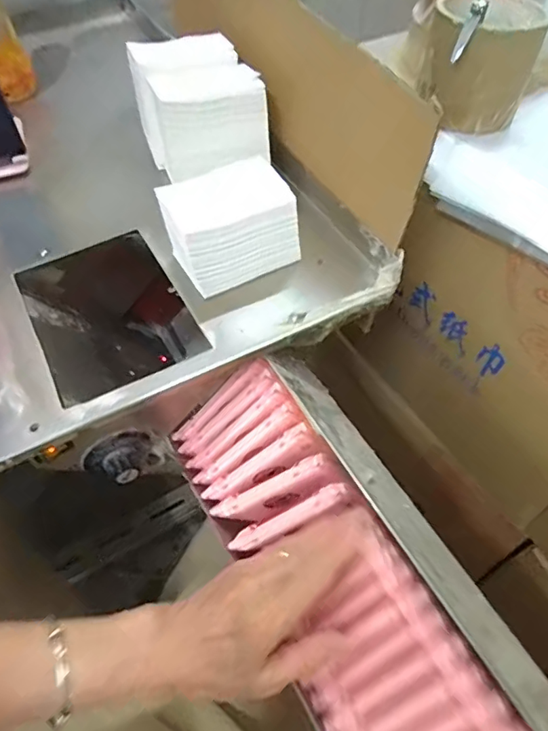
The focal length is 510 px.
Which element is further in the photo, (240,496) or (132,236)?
(132,236)

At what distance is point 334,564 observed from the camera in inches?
13.20

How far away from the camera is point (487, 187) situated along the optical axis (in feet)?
1.55

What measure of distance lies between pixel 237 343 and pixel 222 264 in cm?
6.9

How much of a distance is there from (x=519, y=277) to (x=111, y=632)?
442 millimetres

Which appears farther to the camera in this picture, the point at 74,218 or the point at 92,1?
the point at 92,1

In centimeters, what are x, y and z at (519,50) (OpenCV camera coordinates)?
(21.3, -27.3, 43.9)

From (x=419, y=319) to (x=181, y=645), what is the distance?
46.1cm

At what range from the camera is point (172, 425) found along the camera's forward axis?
477mm

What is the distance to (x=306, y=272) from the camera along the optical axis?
1.576ft

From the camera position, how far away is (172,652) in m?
0.32

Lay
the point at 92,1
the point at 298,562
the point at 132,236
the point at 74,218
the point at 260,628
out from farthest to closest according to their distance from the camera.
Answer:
the point at 92,1, the point at 74,218, the point at 132,236, the point at 298,562, the point at 260,628

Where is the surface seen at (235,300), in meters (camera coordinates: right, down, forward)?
(-0.036, -0.060, 0.471)

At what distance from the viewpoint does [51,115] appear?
0.66 meters

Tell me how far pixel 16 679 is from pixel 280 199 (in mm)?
378

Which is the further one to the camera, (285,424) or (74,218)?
(74,218)

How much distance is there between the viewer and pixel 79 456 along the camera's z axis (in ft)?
1.42

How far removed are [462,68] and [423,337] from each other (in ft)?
0.99

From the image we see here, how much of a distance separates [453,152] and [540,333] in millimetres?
189

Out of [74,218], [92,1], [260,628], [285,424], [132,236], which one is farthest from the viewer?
[92,1]

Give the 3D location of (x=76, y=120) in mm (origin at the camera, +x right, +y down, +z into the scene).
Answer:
(-264, -327, 677)

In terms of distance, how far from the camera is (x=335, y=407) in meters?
0.47

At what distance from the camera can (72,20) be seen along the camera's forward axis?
2.528 ft
